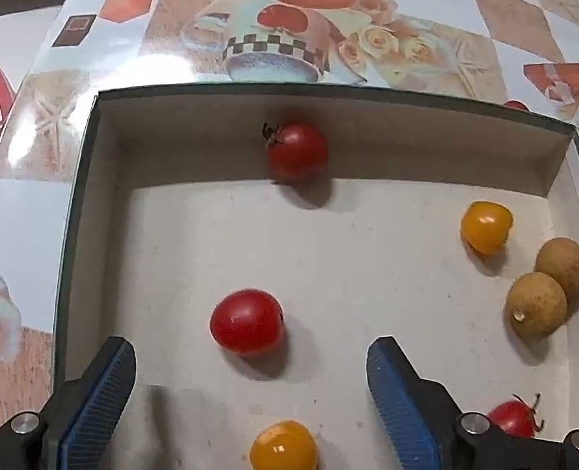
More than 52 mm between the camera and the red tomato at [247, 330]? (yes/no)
yes
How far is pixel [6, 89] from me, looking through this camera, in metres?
0.382 m
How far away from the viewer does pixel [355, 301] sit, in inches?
5.8 in
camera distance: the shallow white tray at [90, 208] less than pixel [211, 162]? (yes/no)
yes
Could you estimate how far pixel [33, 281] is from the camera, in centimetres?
13.9 cm
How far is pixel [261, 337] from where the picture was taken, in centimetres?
12.4 cm
